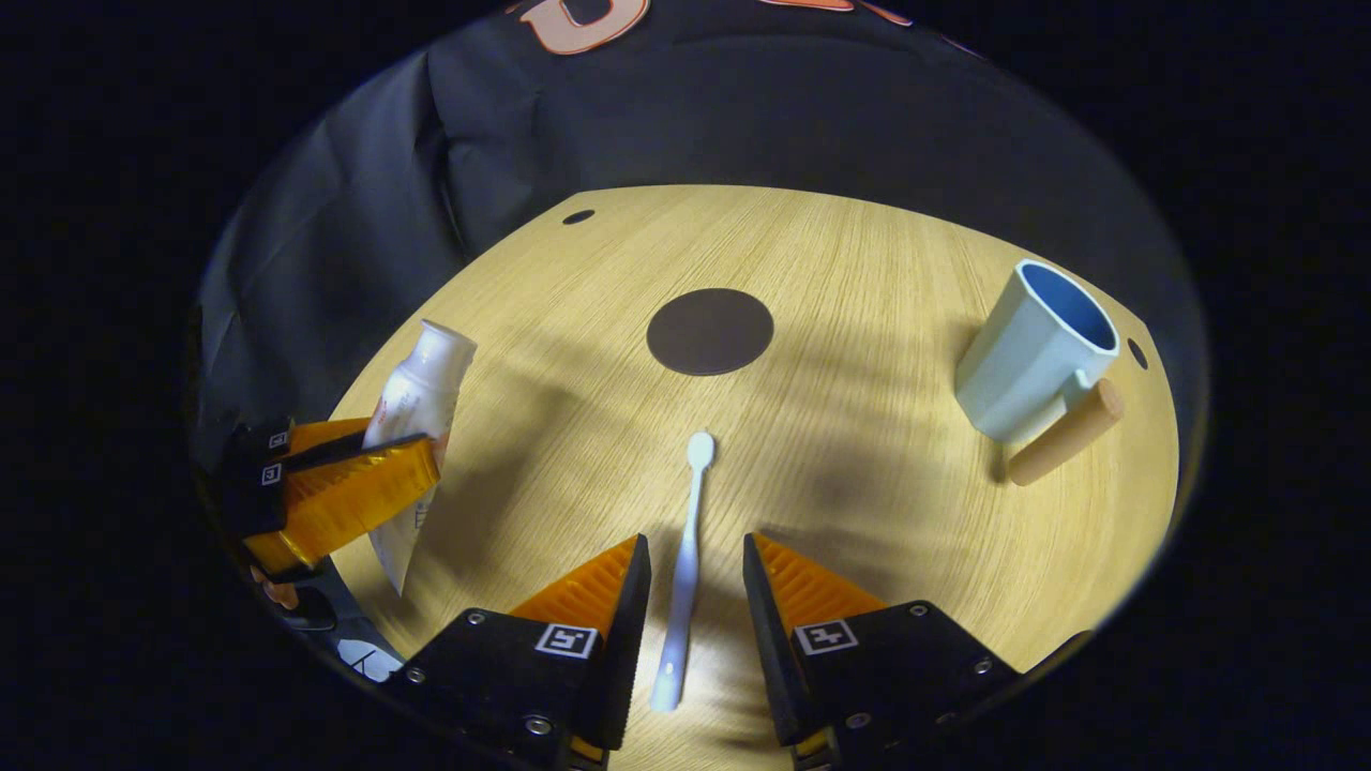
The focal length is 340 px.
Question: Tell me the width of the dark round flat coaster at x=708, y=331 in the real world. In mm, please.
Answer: 93

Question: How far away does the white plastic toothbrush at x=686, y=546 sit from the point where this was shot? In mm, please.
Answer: 152

